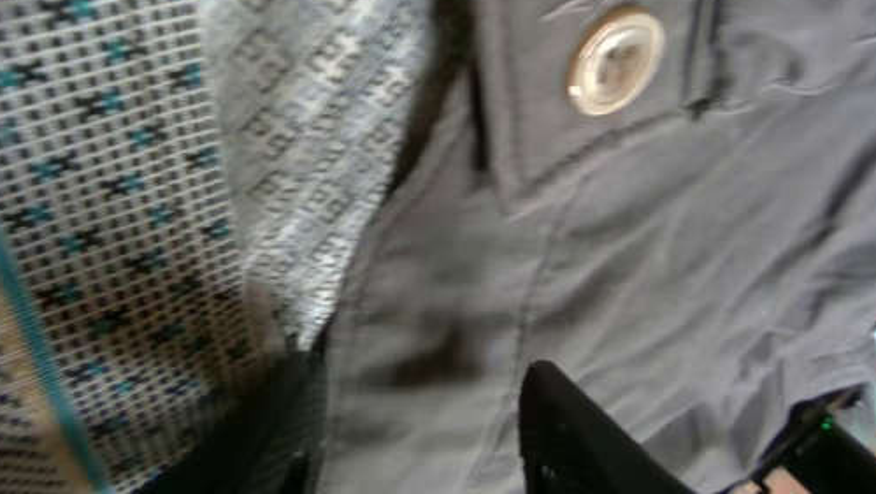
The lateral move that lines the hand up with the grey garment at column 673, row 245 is 57 mm to the right.
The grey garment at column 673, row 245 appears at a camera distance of 129 mm.
